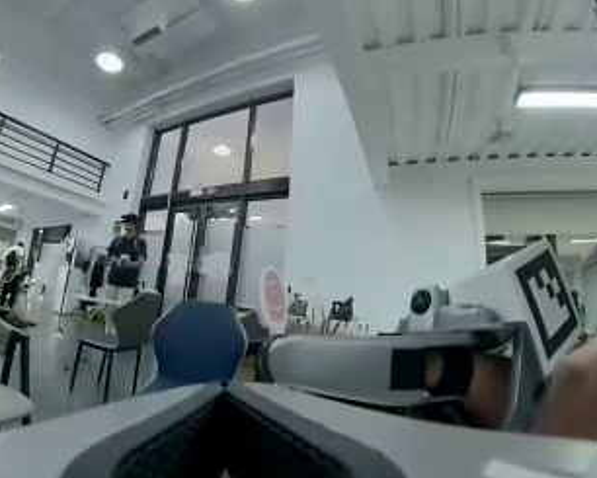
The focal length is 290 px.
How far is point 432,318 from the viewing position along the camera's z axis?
19.2 cm

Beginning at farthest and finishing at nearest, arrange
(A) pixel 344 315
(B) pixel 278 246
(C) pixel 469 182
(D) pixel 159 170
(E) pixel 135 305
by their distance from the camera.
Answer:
(D) pixel 159 170
(B) pixel 278 246
(C) pixel 469 182
(A) pixel 344 315
(E) pixel 135 305

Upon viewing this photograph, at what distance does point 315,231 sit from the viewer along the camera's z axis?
398.0 cm

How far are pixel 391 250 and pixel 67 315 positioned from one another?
5.73m

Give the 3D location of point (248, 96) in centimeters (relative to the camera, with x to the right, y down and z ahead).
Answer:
(-83.2, -265.2, 509.2)

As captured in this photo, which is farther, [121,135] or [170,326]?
[121,135]

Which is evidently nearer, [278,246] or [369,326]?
[369,326]

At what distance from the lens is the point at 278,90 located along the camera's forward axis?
5000 millimetres

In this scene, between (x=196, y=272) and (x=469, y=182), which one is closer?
(x=469, y=182)

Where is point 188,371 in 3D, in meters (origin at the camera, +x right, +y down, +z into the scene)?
(-0.496, 0.636, 1.245)

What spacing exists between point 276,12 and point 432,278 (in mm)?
4581

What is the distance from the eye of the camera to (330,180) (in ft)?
13.30

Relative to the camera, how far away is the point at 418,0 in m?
1.51

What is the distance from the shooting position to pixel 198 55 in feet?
16.14

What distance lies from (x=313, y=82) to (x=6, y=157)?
5.52 meters

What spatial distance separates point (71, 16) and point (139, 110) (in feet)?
7.87

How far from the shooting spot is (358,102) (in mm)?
2191

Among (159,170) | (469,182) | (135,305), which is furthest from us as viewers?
(159,170)

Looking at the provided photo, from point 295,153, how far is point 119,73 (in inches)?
174.82

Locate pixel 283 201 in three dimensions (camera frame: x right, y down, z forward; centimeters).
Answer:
(-22.0, -58.4, 462.6)

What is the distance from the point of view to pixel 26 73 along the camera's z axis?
12.714 ft

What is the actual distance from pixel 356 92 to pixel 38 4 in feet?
19.20

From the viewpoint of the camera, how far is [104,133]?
576.3cm
